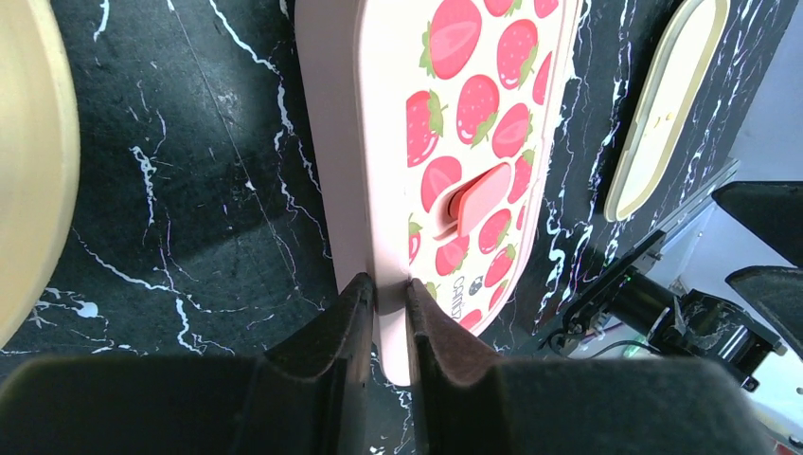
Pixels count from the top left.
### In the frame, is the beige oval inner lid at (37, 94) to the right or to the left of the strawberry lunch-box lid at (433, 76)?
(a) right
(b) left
b

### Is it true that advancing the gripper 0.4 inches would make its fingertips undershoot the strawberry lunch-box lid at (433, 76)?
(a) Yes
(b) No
a

